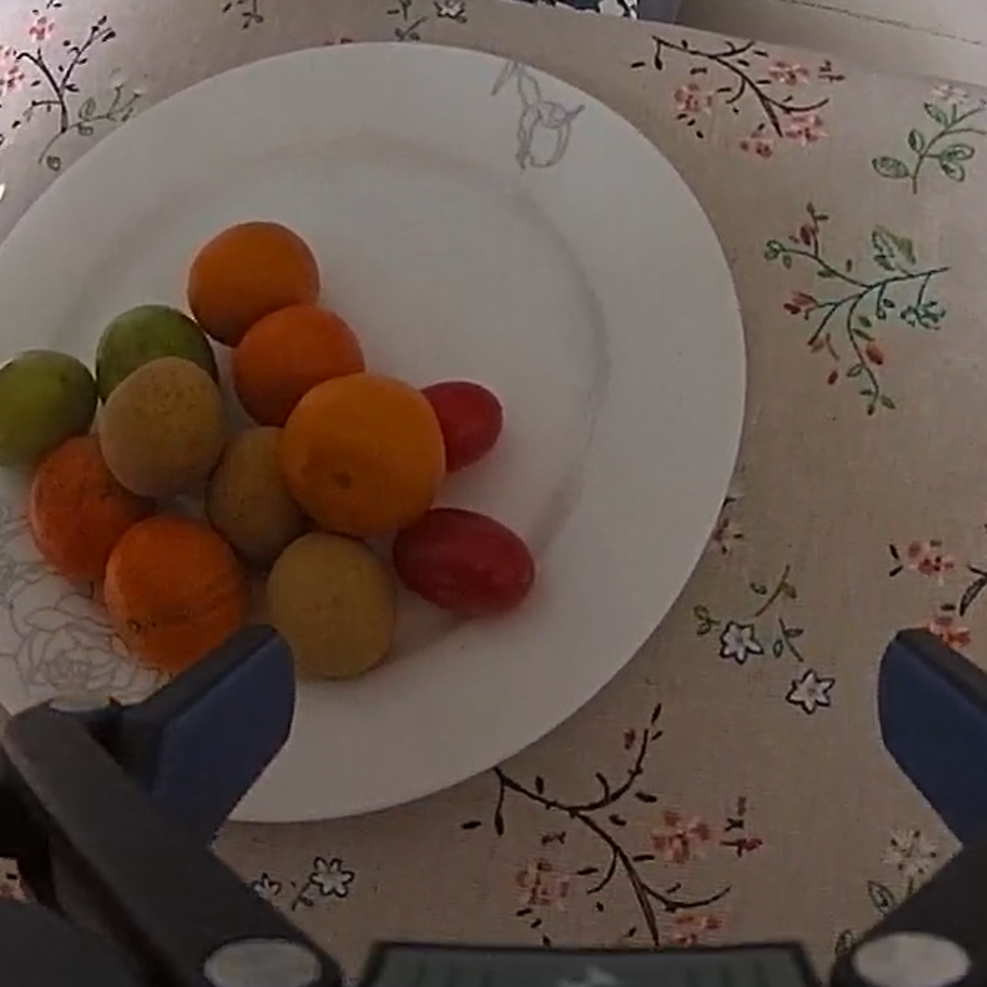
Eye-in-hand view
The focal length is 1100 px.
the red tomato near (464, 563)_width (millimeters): 29
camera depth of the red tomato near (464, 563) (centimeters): 22
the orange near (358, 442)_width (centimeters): 3
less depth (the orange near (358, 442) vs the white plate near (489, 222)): orange
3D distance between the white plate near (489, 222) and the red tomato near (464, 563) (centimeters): 9
